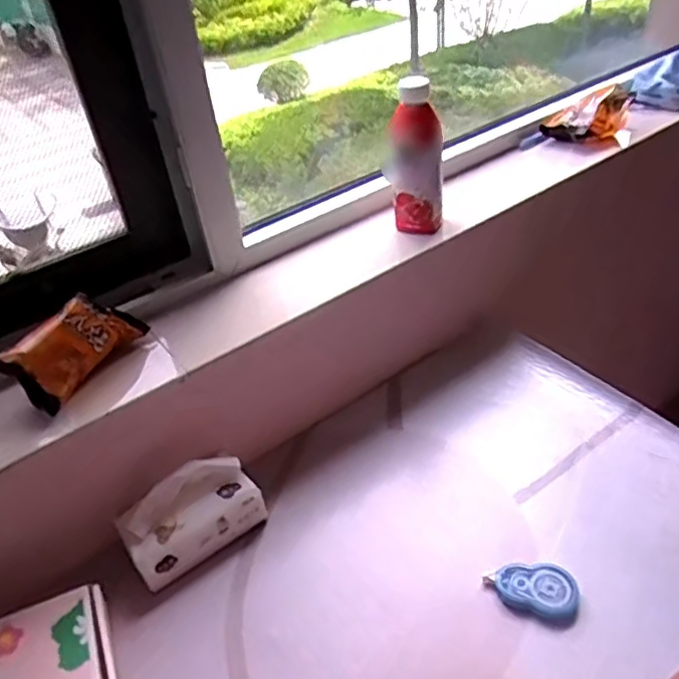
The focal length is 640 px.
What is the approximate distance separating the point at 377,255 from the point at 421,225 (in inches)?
2.95

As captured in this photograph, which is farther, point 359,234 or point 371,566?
point 359,234

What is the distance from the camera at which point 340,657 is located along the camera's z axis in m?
0.652

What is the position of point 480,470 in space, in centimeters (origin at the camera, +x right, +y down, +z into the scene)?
(18.1, 16.8, 82.0)

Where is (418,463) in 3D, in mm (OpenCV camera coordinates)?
(103, 161, 832)

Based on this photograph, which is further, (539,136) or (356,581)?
(539,136)

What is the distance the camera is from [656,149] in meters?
1.303

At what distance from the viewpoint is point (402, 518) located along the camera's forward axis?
762 mm

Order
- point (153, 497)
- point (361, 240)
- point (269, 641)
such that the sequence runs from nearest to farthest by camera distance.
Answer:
point (269, 641), point (153, 497), point (361, 240)

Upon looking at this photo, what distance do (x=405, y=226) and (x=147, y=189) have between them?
34.6cm

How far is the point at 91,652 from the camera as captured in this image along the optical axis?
0.615 m

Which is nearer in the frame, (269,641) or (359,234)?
(269,641)

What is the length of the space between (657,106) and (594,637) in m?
0.990

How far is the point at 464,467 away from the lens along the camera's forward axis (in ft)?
2.699

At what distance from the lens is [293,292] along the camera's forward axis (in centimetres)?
90.3

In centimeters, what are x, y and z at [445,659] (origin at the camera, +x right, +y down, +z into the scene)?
(10.6, 31.9, 63.8)

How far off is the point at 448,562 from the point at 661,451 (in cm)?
32.6

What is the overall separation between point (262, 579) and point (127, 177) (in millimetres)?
497

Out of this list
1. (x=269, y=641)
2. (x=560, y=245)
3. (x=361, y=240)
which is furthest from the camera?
(x=560, y=245)

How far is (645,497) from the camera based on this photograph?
0.774 meters

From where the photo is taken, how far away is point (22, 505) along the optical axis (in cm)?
67.1

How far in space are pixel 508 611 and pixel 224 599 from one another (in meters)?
0.310

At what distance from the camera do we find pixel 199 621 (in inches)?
27.58
